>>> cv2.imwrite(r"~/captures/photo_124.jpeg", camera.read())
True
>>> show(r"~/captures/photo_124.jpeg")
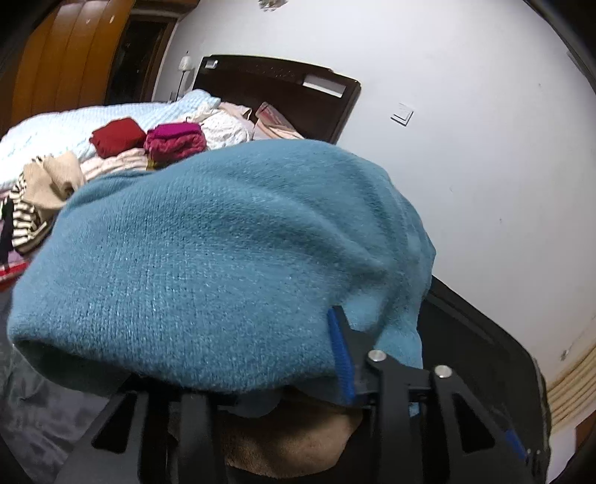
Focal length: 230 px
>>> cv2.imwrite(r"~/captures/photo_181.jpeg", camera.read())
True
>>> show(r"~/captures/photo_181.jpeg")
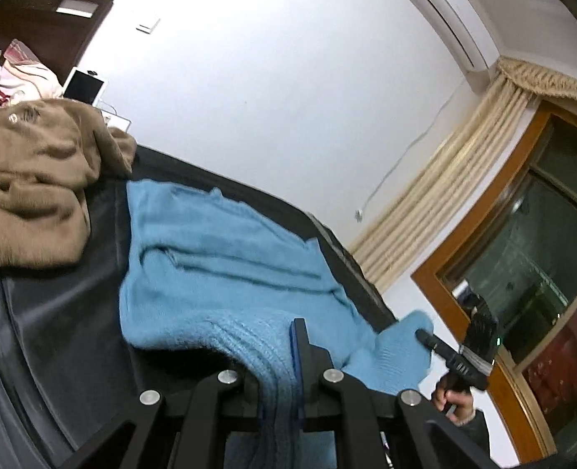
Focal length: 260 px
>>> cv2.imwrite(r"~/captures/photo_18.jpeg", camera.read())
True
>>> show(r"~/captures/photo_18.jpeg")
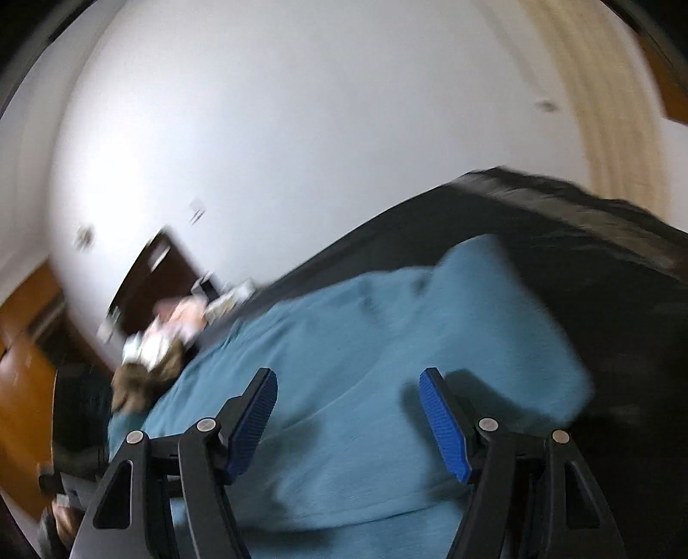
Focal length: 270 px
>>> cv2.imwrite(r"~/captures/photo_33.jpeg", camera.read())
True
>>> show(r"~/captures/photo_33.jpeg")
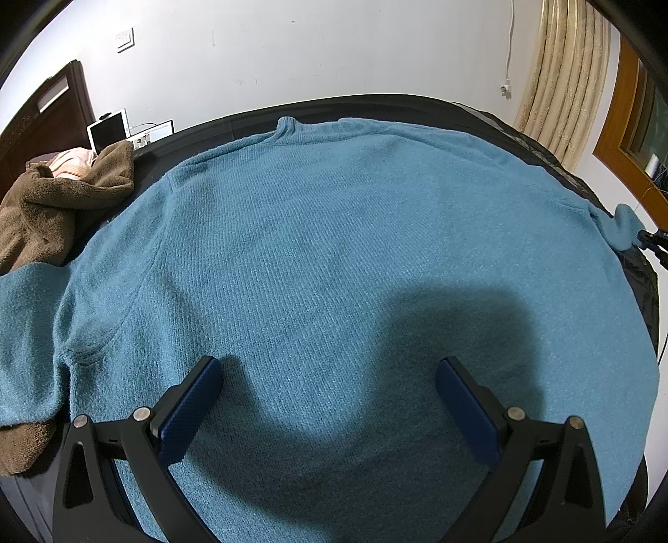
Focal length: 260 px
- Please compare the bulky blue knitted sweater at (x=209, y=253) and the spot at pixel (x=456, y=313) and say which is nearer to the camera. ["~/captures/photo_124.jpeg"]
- The bulky blue knitted sweater at (x=209, y=253)
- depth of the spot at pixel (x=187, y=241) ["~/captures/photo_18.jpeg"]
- Approximately 48.2 in
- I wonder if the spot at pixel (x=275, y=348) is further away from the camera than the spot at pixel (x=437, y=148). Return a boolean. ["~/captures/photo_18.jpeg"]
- False
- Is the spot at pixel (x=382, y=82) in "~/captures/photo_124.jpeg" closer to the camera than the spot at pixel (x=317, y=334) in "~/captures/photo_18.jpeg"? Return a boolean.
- False
